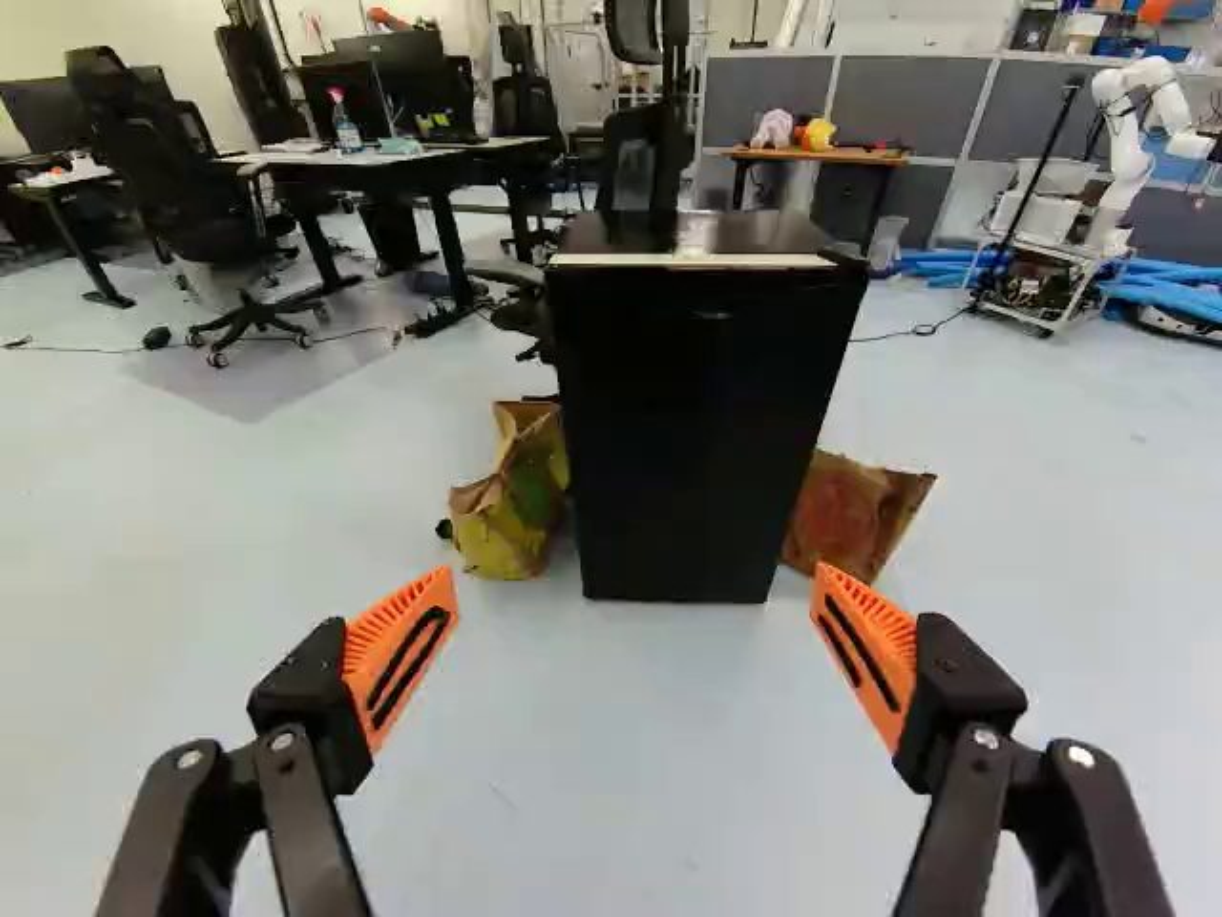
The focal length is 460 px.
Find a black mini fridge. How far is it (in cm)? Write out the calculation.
Pixel: (697, 428)
Edge pixels: (565, 432), (819, 427)
Apparent span = √((819 - 565)² + (432 - 427)²) = 254 px
True span ≈ 44.3 cm
Distance = focal length × true span / apparent span = 460 × 44.3 / 254 = 80.2 cm
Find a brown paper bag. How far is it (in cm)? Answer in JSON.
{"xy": [852, 512], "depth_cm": 110.0}
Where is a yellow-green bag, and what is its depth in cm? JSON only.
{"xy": [508, 501], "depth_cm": 113.6}
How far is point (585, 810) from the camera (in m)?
0.802
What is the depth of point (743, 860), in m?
0.748
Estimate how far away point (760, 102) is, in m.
2.770
